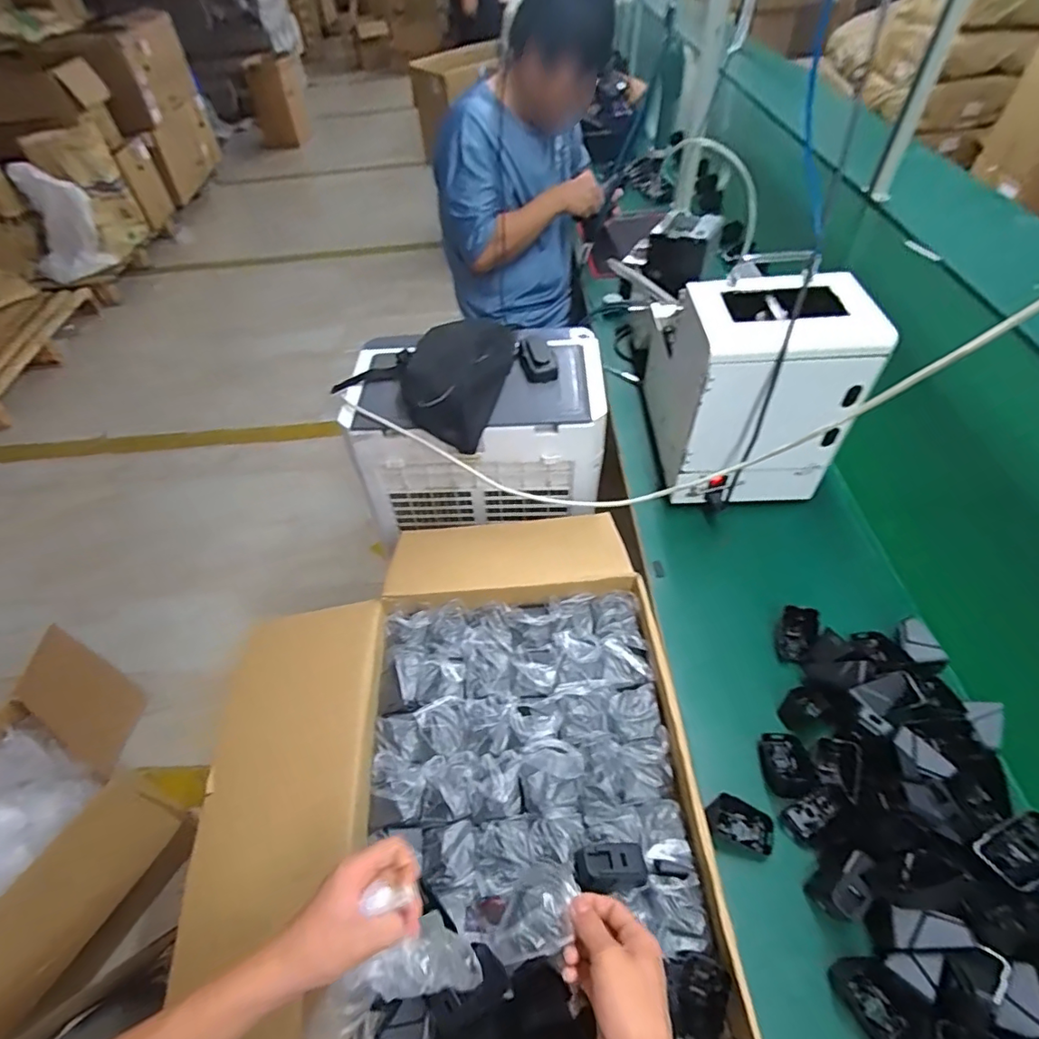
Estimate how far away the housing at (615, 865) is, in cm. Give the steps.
Edge pixels: (573, 868), (648, 868)
Real size ~ 7.8 cm
Size in pixels = 648 - 573 = 75 px
Focal length ~ 540 px
Distance from the camera = focal length * real size / size in pixels = 540 * 7.8 / 75 = 56.2 cm
